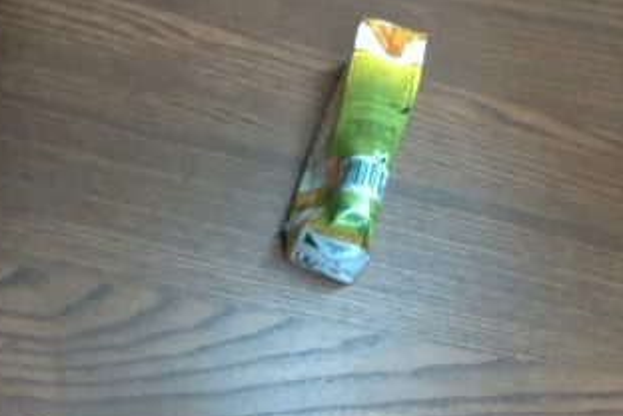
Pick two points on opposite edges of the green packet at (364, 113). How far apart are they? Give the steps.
Actual size: about 13.7 cm
Endpoints: (318, 273), (390, 25)
Size in pixels = sqrt((390 - 318)^2 + (273 - 25)^2) = 258 px
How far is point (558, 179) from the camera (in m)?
0.412
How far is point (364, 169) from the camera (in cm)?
31.0
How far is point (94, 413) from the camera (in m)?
0.303
